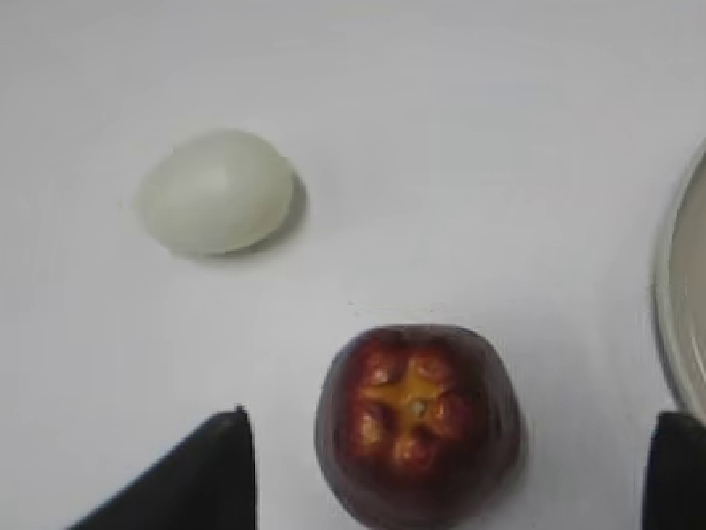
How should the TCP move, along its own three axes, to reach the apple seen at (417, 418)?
Left: 0.006 m / down: 0.052 m / forward: 0.096 m.
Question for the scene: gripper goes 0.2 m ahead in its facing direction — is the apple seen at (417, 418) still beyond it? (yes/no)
No.
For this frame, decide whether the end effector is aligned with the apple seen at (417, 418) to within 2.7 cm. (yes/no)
No.
